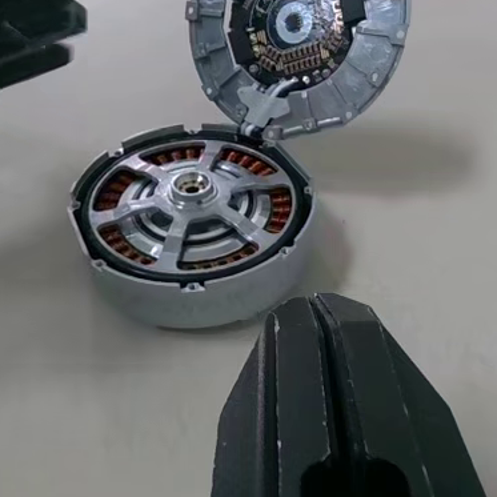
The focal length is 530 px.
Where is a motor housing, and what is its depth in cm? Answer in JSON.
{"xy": [196, 300], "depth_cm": 18.0}
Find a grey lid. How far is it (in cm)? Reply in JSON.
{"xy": [372, 32], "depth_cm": 20.5}
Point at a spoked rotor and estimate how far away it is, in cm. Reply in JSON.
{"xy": [189, 187], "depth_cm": 20.2}
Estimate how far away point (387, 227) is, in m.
0.220
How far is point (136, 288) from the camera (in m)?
0.179
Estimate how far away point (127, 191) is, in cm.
20.6
